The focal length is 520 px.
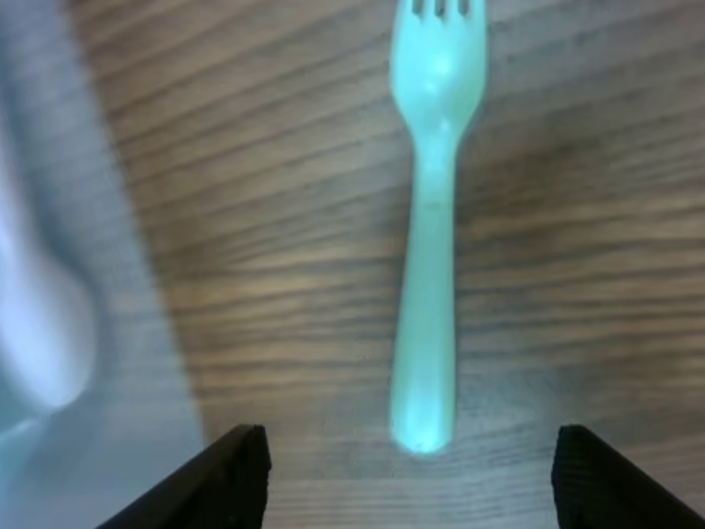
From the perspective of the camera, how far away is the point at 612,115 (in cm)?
13.9

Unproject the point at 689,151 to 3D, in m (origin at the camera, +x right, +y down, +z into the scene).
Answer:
(0.095, -0.032, 0.136)

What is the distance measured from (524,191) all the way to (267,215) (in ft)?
0.269

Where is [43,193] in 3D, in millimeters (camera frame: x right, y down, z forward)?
(-107, -25, 190)

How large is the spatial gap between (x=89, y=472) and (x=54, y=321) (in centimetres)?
6.7

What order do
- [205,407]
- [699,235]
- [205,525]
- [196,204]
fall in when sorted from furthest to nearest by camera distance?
[205,407] → [196,204] → [699,235] → [205,525]

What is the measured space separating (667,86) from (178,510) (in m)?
0.150

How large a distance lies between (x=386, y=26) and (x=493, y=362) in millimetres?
109

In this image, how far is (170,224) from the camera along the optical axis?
18.2 centimetres

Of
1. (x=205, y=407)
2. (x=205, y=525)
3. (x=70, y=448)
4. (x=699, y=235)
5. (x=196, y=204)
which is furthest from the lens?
(x=70, y=448)

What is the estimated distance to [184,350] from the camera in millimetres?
194

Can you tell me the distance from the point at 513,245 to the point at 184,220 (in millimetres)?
109

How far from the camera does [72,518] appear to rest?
0.232m

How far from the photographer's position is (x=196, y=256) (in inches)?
7.19

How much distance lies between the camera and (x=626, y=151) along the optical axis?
5.52 inches

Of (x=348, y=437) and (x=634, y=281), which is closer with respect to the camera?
(x=634, y=281)

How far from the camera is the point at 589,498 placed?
7.4 centimetres

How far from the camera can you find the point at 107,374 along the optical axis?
20.6cm

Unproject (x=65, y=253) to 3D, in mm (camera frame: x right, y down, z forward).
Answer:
(-102, -4, 195)

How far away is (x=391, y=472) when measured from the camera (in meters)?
0.188

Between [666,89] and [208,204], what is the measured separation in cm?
14.3

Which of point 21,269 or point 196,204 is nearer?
point 196,204

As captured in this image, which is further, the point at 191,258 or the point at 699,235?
the point at 191,258
